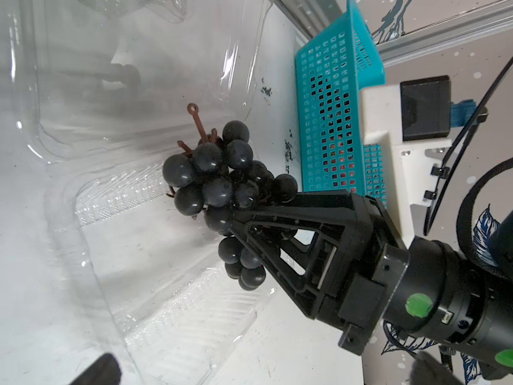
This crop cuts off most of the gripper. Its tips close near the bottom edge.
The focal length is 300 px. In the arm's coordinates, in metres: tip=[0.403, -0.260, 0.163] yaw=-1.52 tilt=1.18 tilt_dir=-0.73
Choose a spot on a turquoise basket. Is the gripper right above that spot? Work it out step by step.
Turquoise basket: pixel (337, 64)
Going straight down, the gripper lands at: (41, 328)
Offset right in the picture: about 0.289 m
Offset up in the picture: about 0.303 m
Picture right, in the arm's axes = (cos(yaw), sin(yaw)) = (cos(-1.52), sin(-1.52)) = (0.051, -0.999)
Picture up, in the arm's axes = (-sin(yaw), cos(yaw)) = (0.999, 0.051)
Move = offset right * picture right + offset up * picture up = 0.289 * (0.051, -0.999) + 0.303 * (0.999, 0.051) = (0.317, -0.273) m
Goal = tip + move = (0.403, -0.260) + (0.317, -0.273) = (0.720, -0.533) m
Length of the move = sqrt(0.317^2 + (-0.273)^2) = 0.418 m
Lined up (within 0.02 m)? 0.418 >= 0.02, so no
